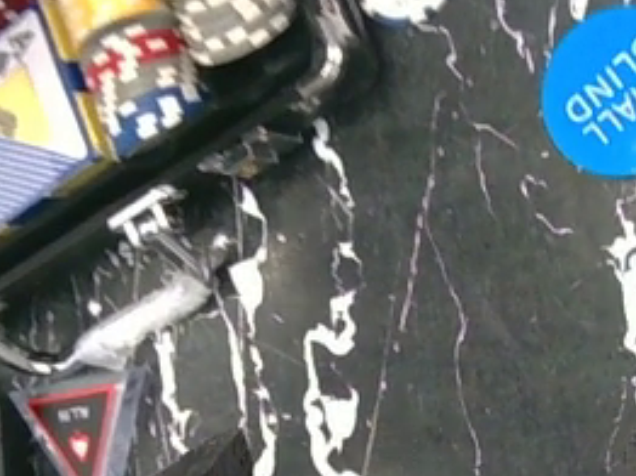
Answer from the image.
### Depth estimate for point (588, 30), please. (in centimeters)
28.6 centimeters

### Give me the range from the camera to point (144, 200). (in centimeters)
34.2 centimeters

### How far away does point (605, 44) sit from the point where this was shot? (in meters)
0.282 meters

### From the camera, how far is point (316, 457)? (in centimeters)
34.8 centimeters

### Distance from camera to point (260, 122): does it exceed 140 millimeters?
yes

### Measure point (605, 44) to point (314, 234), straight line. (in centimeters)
12.2 centimeters

